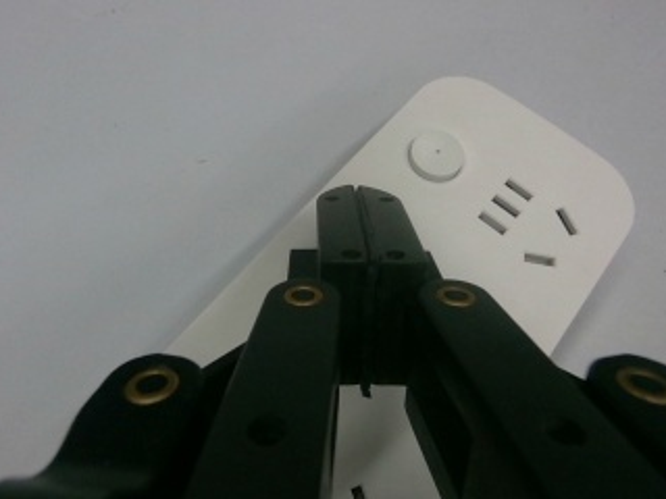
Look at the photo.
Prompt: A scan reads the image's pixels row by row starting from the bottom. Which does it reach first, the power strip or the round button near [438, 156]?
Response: the power strip

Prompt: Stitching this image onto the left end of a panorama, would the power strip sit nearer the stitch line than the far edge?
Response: yes

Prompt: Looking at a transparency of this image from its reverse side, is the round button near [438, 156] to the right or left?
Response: left

